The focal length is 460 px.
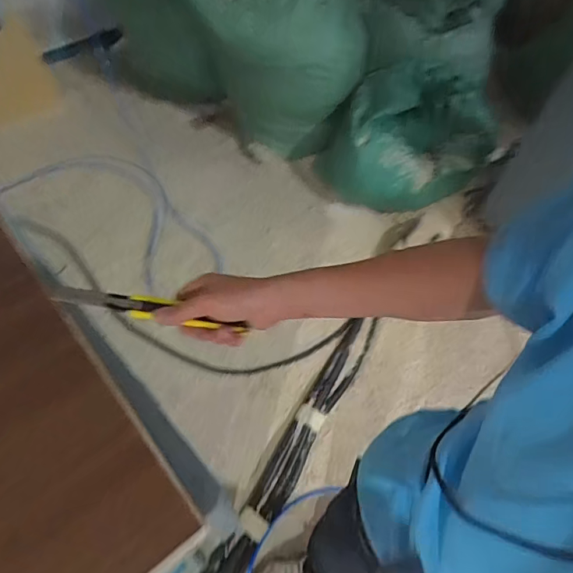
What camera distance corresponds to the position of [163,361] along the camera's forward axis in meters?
1.409

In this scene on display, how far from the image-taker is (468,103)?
68.05 inches

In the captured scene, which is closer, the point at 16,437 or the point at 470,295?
the point at 470,295

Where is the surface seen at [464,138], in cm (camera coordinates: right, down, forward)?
(72.7, -60.5, 186.2)

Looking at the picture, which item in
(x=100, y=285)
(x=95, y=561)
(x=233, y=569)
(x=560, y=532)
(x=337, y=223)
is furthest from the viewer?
(x=337, y=223)

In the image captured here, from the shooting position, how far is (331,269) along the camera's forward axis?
498mm

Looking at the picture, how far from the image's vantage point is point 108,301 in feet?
1.730

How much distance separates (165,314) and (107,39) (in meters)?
2.294

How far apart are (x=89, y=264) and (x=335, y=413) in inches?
39.03

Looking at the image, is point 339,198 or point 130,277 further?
point 339,198

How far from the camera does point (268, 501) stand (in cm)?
131.0

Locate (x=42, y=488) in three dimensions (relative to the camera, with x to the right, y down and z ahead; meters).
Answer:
(-0.298, 0.247, 0.557)

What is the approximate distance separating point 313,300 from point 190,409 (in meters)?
1.031

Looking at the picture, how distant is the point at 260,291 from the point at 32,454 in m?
0.358

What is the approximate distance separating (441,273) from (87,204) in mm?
1670

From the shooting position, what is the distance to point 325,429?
1440mm

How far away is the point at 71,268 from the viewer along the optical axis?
5.735ft

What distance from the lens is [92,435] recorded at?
58.0cm

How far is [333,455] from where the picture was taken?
1417mm

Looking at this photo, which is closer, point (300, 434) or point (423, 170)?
point (300, 434)

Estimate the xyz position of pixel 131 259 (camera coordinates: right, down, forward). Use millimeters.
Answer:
(-561, -98, 1648)

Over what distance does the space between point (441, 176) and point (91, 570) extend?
1.635m

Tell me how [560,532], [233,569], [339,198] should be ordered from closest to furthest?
[560,532] < [233,569] < [339,198]
